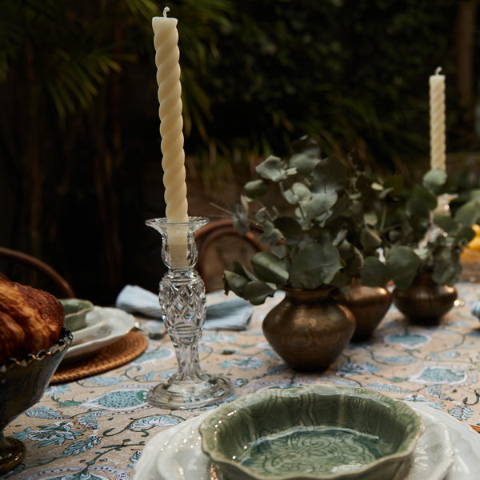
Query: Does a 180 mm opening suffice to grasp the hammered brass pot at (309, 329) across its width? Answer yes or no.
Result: Yes.
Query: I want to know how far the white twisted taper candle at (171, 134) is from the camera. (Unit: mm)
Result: Around 869 mm.
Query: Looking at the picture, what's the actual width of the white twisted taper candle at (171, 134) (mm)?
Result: Around 19 mm.
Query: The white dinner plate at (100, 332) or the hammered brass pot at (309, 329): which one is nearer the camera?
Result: The hammered brass pot.
